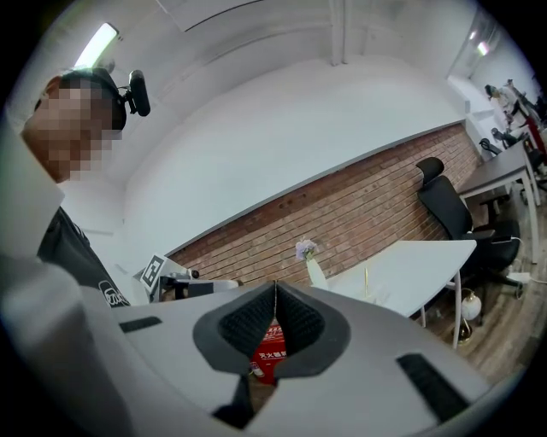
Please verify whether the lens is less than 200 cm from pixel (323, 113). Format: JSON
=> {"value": true}
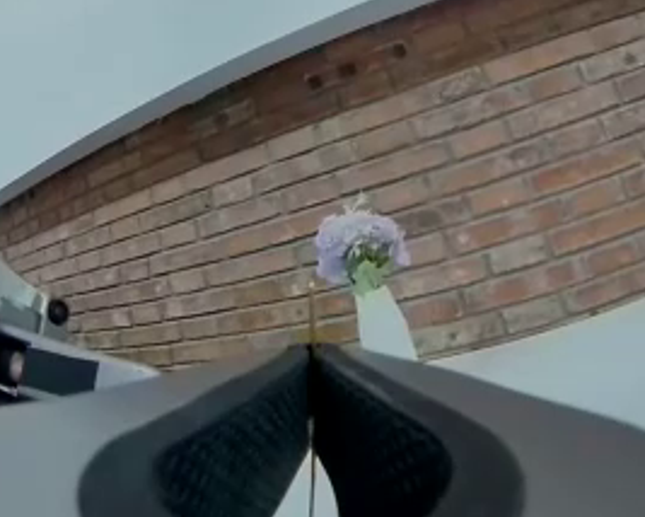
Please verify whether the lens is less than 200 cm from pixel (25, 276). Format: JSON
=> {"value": true}
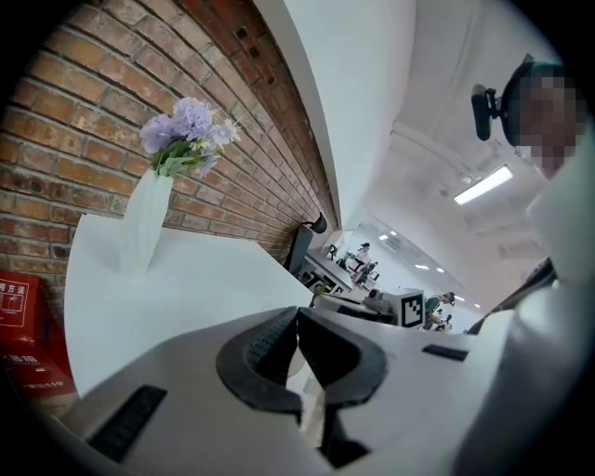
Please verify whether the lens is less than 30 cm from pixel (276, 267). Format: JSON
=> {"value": false}
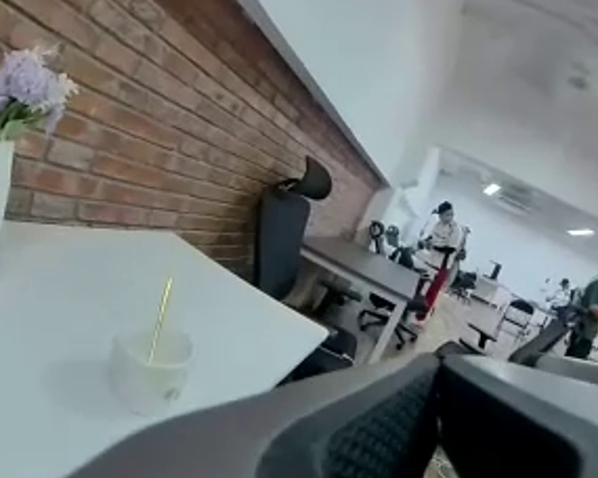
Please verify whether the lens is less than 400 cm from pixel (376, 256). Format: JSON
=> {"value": true}
